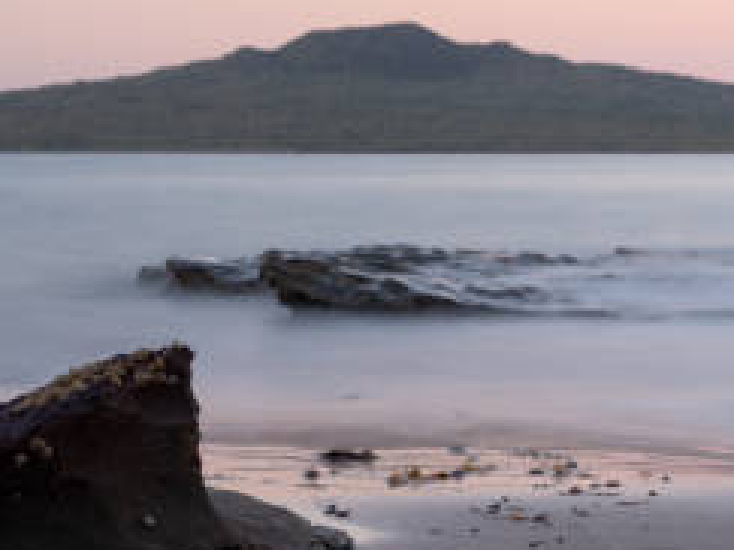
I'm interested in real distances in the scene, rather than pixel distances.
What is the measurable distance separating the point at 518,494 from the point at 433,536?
146 centimetres

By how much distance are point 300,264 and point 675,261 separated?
41.3 ft

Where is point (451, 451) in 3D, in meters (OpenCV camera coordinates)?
(0.61, 1.29, 10.62)

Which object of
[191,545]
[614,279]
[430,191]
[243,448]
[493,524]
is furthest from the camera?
[430,191]

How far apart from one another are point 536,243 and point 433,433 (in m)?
27.5

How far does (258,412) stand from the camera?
12.6 m

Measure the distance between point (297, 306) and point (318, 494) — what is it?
11946mm

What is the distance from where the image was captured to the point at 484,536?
7124 millimetres

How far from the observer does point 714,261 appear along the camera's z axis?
31.7 m

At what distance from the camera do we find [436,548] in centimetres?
680

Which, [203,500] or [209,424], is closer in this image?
[203,500]

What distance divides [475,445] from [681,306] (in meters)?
12.3

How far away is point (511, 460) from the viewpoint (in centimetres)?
1016

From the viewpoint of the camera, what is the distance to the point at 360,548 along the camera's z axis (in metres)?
6.62

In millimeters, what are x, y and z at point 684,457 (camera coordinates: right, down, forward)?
(2261, 1299, 10495)

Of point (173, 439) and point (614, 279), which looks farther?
point (614, 279)

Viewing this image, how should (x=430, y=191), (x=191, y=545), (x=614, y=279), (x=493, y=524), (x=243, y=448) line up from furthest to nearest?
(x=430, y=191), (x=614, y=279), (x=243, y=448), (x=493, y=524), (x=191, y=545)

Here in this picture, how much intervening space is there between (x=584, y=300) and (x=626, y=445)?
11.0 meters

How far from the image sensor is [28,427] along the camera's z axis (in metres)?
4.86

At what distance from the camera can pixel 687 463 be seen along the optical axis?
33.3 feet

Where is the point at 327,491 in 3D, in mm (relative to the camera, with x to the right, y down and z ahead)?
(-242, 1291, 8647)

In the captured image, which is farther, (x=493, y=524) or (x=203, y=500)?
(x=493, y=524)

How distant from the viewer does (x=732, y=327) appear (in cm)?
2023
